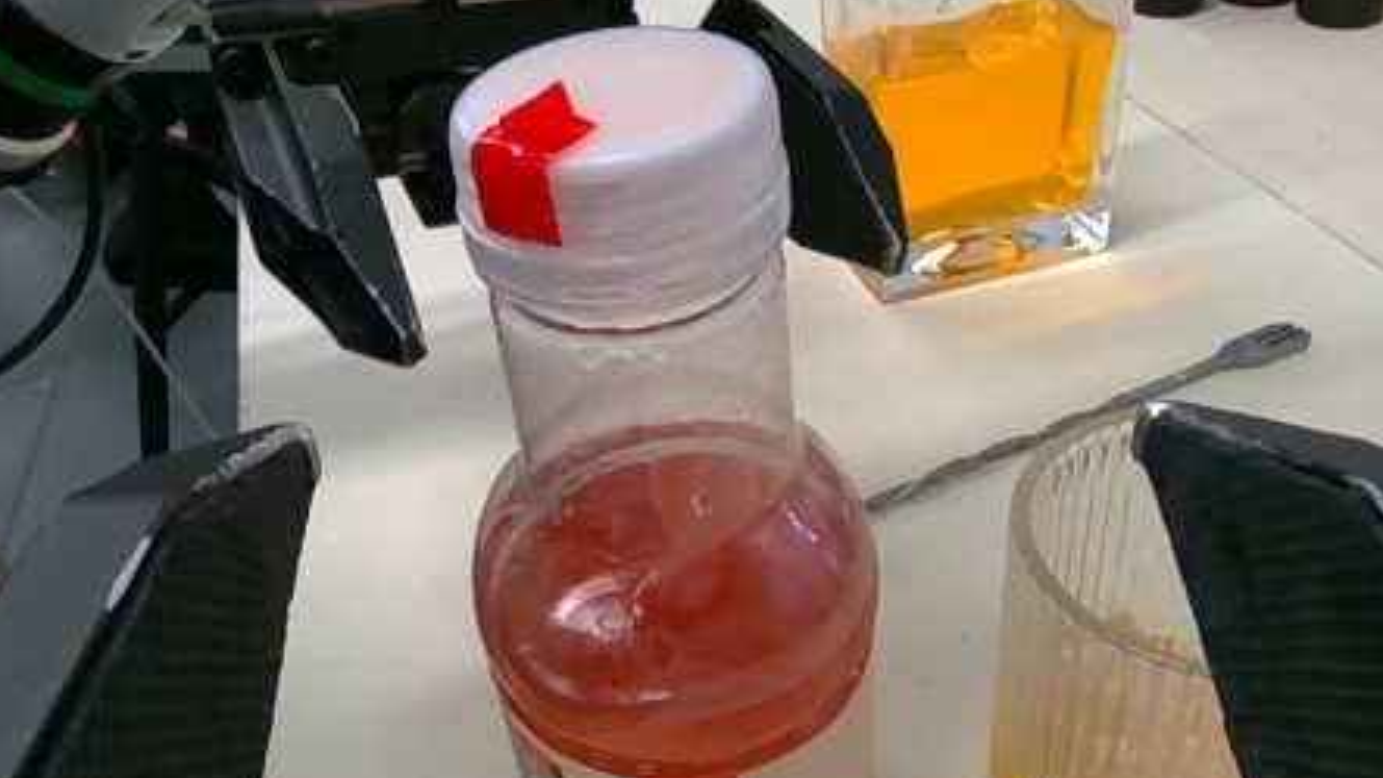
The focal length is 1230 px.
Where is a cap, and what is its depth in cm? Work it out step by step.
Pixel: (622, 173)
Edges: (460, 200), (785, 153)
Span in the image = √((785 − 460)² + (200 − 153)²) = 328 px
Physical span ≈ 3.6 cm
Depth = focal length × physical span ÷ span in the image = 1230 × 3.6 ÷ 328 = 13.5 cm
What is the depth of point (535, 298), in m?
0.139
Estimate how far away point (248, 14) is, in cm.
19.5
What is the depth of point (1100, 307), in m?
0.421
